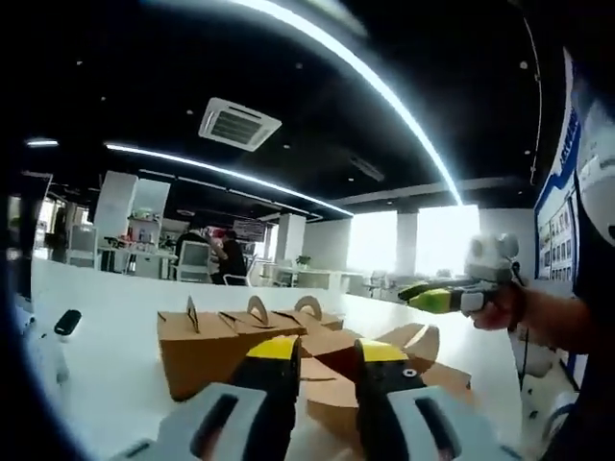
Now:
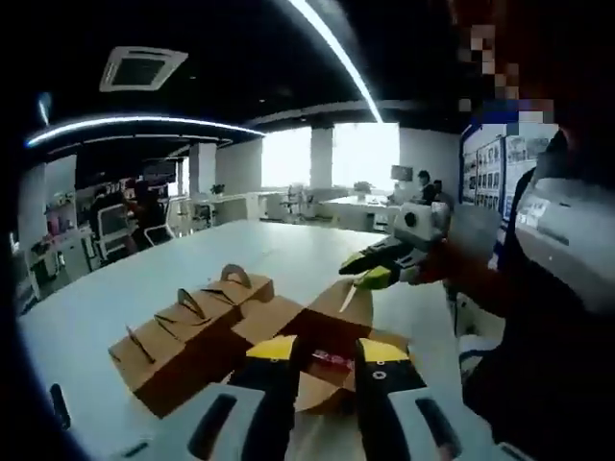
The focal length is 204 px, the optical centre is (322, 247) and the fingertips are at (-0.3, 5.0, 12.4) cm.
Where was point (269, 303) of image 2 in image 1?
[335, 332]
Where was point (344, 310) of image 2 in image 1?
[410, 346]
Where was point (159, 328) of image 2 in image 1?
[217, 319]
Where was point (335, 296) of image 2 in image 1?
[403, 334]
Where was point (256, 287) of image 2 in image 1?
[326, 321]
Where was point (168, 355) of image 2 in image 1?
[216, 335]
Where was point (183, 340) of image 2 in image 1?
[237, 331]
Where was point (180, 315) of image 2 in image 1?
[244, 318]
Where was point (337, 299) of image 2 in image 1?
[404, 337]
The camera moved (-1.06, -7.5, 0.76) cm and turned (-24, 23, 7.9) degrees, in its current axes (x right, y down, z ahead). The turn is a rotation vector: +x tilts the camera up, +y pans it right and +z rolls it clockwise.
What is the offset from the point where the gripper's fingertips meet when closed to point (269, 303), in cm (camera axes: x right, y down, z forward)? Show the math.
Match in image 1: (335, 332)
Lens distortion: small
Without the rotation = (335, 332) rotated by (24, -23, -7.9) degrees = (257, 246)
Parallax in y = 246 - 303 = -57 px
Pixels from centre = 246 - 247 = -1 px
Depth = (focal length × move down - pixels from centre × move ahead) / parallax = (204 × (-7.5) - (-1) × 0.76) / (-57) = (-1530 - (-0.76)) / (-57) = -1529.24 / (-57) = 26.8 cm
Right of the camera ≈ -7.4 cm
Down from the camera ≈ 7.8 cm
From the fingertips = (right, down, depth) - fingertips = (-7.4, 7.8, 26.8) - (-0.3, 5.0, 12.4) = (-7.1, 2.8, 14.4) cm
Would closing now pinch that exact spot? no
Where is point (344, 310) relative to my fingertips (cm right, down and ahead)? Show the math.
Match in image 1: (410, 346)
Lens distortion: too large to triangulate
Estimated depth ≈ 26.6 cm
Right of the camera ≈ 2.9 cm
Down from the camera ≈ 8.5 cm
From the fingertips = (right, down, depth) - fingertips = (2.9, 8.5, 26.6) - (-0.3, 5.0, 12.4) = (3.2, 3.5, 14.2) cm
Would closing now pinch that exact spot? no
